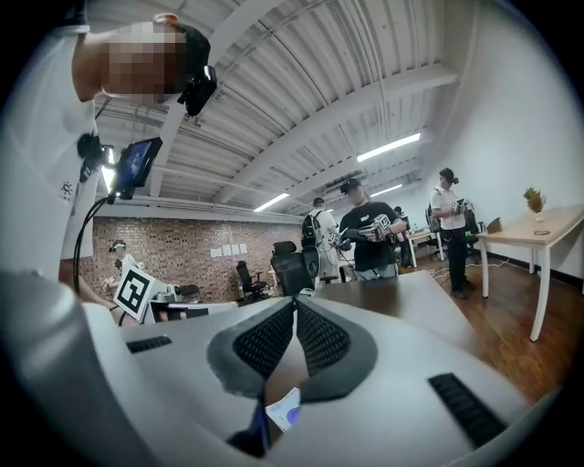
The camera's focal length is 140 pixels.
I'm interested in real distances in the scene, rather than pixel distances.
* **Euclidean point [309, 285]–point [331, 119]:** 7.2 feet
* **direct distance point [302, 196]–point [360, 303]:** 14.1 feet
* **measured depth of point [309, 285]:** 5.1 feet
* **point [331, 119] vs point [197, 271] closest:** point [331, 119]
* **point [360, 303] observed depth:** 2.1 feet
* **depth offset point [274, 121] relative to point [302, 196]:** -9.6 feet
